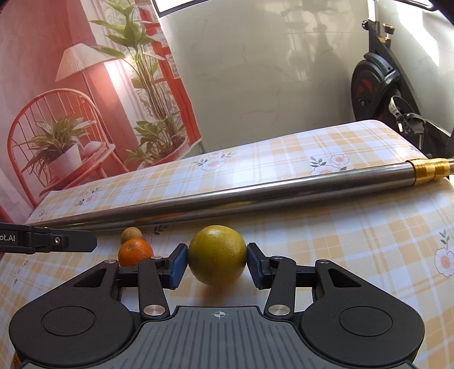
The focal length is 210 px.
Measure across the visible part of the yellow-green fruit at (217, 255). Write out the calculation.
Real span ≈ 3.8 cm
Opposite edges: (217, 225), (217, 285)
Apparent span = 285 - 225 = 60 px
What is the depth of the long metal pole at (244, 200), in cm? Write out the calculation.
Real span ≈ 2.5 cm
Opposite edges: (242, 187), (246, 212)
Apparent span = √((246 - 242)² + (212 - 187)²) = 25 px
Depth = focal length · real span / apparent span = 210 · 2.5 / 25 = 21.0 cm
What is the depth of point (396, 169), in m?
0.162
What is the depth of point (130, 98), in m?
0.786
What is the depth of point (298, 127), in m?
1.212
